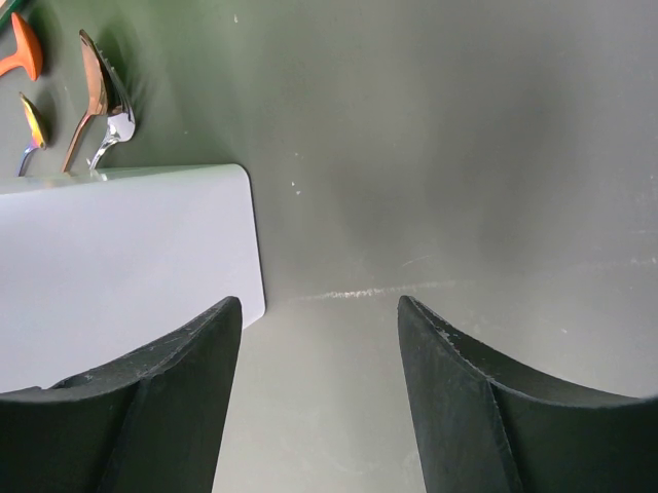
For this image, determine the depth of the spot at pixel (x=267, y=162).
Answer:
Close to 20.8cm.
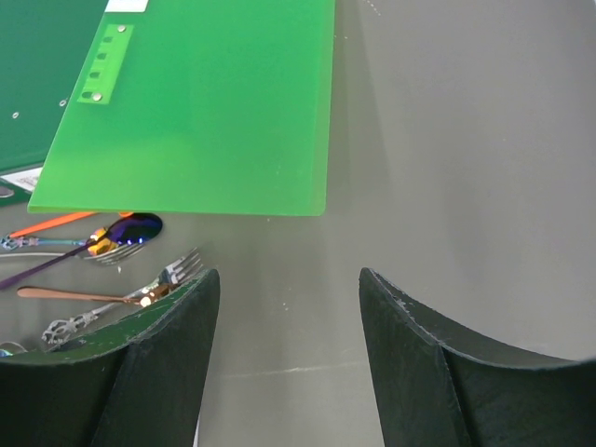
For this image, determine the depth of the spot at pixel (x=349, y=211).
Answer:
Close to 35.4cm.
